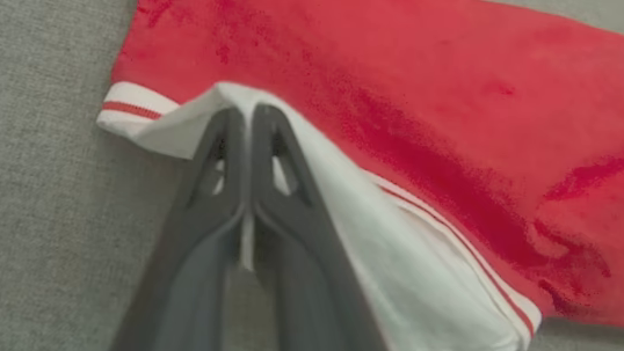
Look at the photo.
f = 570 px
the garment at <486, 112> range from camera	9.2 inches
distance from camera to the spot at <290, 72>	8.3 inches
distance from camera to the spot at <247, 29>	8.3 inches
the spot at <450, 162> z distance from camera	8.4 inches
the spot at <219, 33> camera distance	8.2 inches
depth of the spot at <93, 333>	6.4 inches
camera-to-spot at <566, 175> distance	9.3 inches
